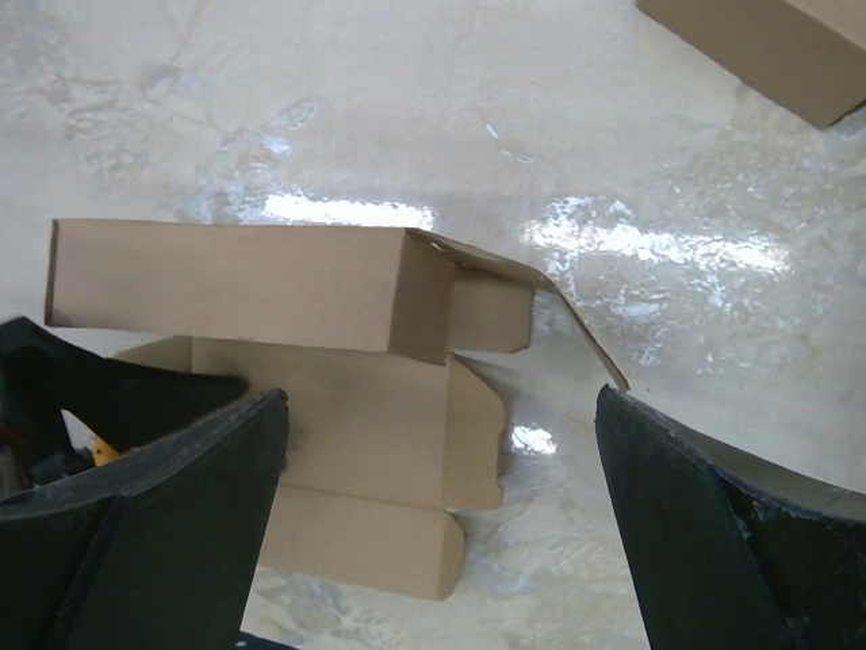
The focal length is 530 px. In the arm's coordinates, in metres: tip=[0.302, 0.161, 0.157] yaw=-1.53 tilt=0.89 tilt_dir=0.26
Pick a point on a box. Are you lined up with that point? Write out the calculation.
Box: pixel (347, 317)
Spot straight below the gripper: (511, 362)
Gap right in the image ≈ -0.047 m
Gap up in the image ≈ 0.023 m
Image right, in the arm's axes = (cos(yaw), sin(yaw)) = (cos(-1.53), sin(-1.53)) = (0.041, -0.999)
Image up, in the arm's axes = (-sin(yaw), cos(yaw)) = (0.999, 0.041)
Move = gap right × image right + gap up × image up = -0.047 × (0.041, -0.999) + 0.023 × (0.999, 0.041) = (0.021, 0.048) m
Goal = tip + move = (0.302, 0.161) + (0.021, 0.048) = (0.323, 0.209) m
Length of the move = √(0.021² + 0.048²) = 0.052 m
Lined up (within 0.02 m)? 0.052 ≥ 0.02, so no
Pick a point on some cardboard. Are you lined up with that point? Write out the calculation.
Cardboard: pixel (799, 50)
Spot straight below the gripper: (511, 362)
Gap right in the image ≈ 0.121 m
Gap up in the image ≈ 0.128 m
Image right, in the arm's axes = (cos(yaw), sin(yaw)) = (cos(-1.53), sin(-1.53)) = (0.041, -0.999)
Image up, in the arm's axes = (-sin(yaw), cos(yaw)) = (0.999, 0.041)
Move = gap right × image right + gap up × image up = 0.121 × (0.041, -0.999) + 0.128 × (0.999, 0.041) = (0.133, -0.116) m
Goal = tip + move = (0.302, 0.161) + (0.133, -0.116) = (0.435, 0.045) m
Length of the move = √(0.133² + (-0.116)²) = 0.176 m
Lined up (within 0.02 m)? 0.176 ≥ 0.02, so no
